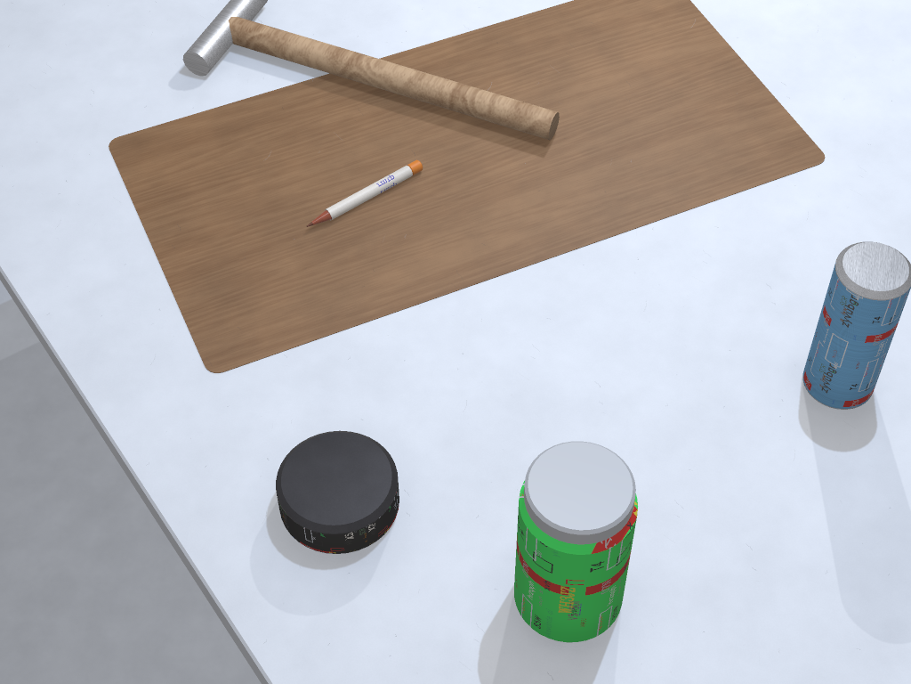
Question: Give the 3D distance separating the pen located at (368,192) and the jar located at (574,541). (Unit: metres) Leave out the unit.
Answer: 0.45

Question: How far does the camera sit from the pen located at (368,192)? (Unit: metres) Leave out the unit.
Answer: 1.23

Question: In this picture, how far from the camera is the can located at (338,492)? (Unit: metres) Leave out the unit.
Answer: 1.01

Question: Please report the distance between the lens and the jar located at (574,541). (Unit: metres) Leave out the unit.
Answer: 0.88

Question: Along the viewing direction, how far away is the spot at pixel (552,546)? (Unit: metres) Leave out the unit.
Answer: 0.89

